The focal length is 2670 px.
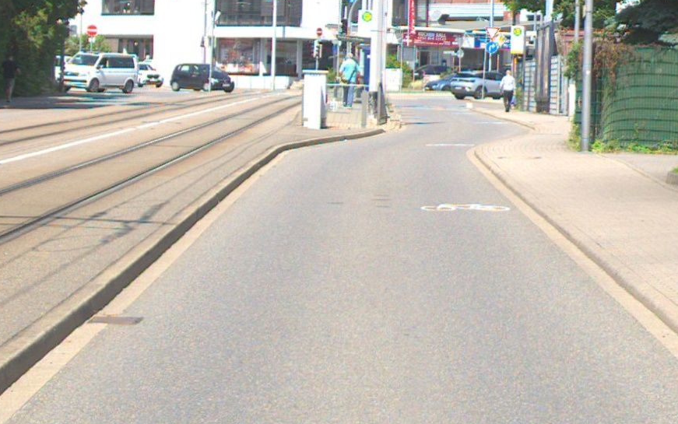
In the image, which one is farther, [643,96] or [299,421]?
[643,96]

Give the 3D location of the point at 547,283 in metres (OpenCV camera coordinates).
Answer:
(1.49, 0.51, 19.06)

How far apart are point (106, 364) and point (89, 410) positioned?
5.83ft

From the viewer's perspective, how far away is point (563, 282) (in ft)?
63.3

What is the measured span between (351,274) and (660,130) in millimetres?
27833

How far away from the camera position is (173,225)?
23453 millimetres

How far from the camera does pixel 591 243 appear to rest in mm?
23484

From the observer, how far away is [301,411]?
12049mm

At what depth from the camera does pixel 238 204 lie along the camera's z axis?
2949 cm

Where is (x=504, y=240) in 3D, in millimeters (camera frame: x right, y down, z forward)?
(1477, 253, 23844)

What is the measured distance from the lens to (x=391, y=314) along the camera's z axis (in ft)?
54.8

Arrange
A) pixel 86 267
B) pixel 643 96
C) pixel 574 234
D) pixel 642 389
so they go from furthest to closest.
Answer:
pixel 643 96 > pixel 574 234 > pixel 86 267 > pixel 642 389

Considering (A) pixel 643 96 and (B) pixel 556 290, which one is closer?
(B) pixel 556 290

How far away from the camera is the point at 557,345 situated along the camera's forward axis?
15.0 m

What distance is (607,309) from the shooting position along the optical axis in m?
17.2

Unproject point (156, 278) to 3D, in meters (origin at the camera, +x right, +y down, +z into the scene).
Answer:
(-1.33, 0.48, 19.52)

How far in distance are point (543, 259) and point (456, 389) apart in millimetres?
8664

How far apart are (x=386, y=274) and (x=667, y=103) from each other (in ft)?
91.4

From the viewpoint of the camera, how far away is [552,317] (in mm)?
16633

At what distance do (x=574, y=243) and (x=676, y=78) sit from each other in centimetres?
2394

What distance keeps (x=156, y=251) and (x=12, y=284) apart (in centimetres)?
367

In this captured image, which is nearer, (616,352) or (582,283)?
(616,352)

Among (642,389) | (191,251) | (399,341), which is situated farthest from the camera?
(191,251)
